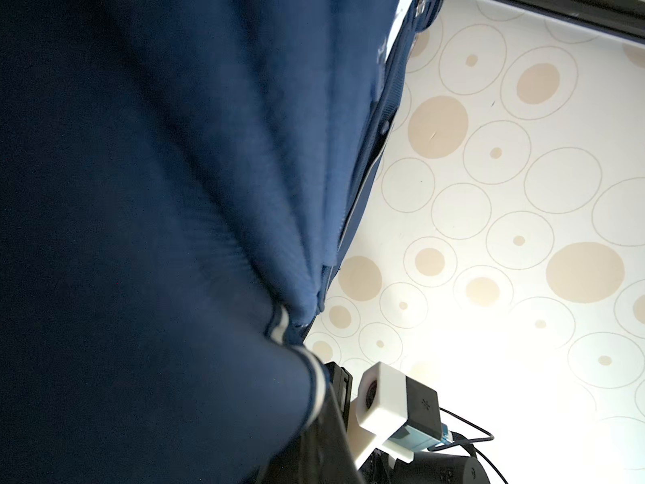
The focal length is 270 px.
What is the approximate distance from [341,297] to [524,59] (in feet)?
1.808

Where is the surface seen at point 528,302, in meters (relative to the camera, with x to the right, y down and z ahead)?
(0.397, 0.110, 0.545)

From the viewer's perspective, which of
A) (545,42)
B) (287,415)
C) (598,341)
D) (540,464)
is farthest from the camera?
(540,464)

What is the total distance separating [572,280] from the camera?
51.4 centimetres

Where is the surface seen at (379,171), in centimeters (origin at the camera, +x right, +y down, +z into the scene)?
(12.1, -14.1, 58.6)

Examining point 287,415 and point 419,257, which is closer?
point 287,415

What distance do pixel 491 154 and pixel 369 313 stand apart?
39.8 centimetres

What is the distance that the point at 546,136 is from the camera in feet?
1.594

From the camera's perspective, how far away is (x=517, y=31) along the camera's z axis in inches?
18.60

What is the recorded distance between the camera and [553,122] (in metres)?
0.480

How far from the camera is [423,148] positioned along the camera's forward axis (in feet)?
1.807

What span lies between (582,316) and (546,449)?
0.932 feet

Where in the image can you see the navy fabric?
(175,251)

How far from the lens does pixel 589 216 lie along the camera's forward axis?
48.8cm

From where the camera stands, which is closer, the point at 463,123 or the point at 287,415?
the point at 287,415

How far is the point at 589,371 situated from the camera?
53.3 cm

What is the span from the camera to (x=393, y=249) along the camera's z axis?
610 mm

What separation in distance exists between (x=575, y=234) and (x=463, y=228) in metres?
0.174
